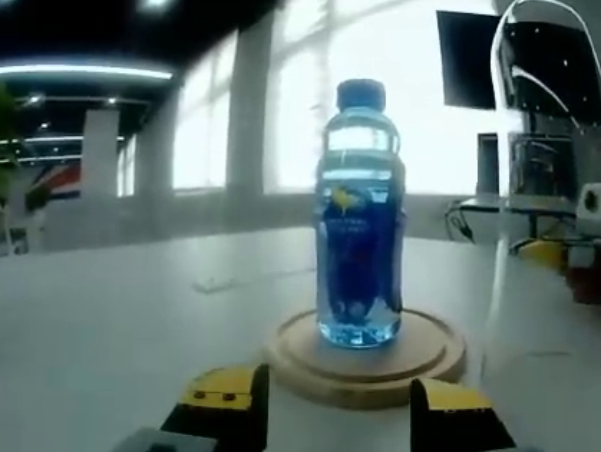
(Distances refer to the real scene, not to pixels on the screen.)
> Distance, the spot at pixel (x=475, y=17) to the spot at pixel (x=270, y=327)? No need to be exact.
114cm.
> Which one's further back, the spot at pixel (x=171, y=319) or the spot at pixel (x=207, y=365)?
The spot at pixel (x=171, y=319).
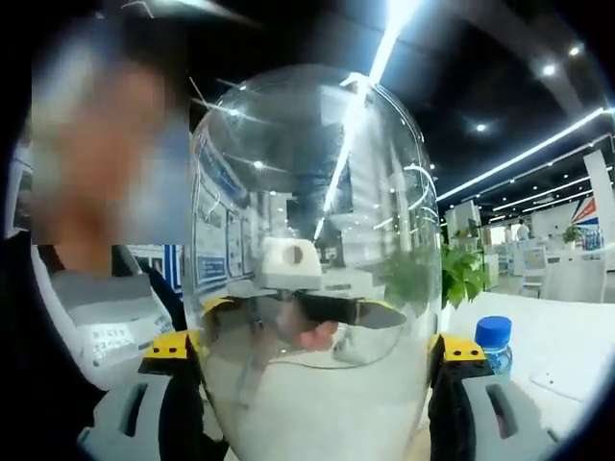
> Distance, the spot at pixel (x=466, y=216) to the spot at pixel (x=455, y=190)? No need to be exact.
75cm.
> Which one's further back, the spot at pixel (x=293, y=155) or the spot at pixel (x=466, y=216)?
The spot at pixel (x=466, y=216).
